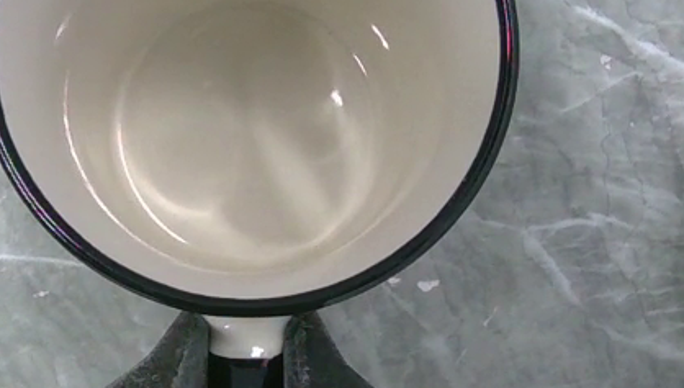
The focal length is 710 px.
| distance from camera to pixel (298, 156) | 19 centimetres |
| pixel (35, 33) distance from lens | 12 centimetres |
| more distant of pixel (650, 97) / pixel (92, 67) | pixel (650, 97) |
| pixel (640, 187) observed depth | 23 centimetres |
| pixel (136, 313) camera distance | 22 centimetres |
| pixel (51, 279) camera distance | 21 centimetres |
| Distance (pixel (92, 67), pixel (298, 156)) | 6 centimetres |
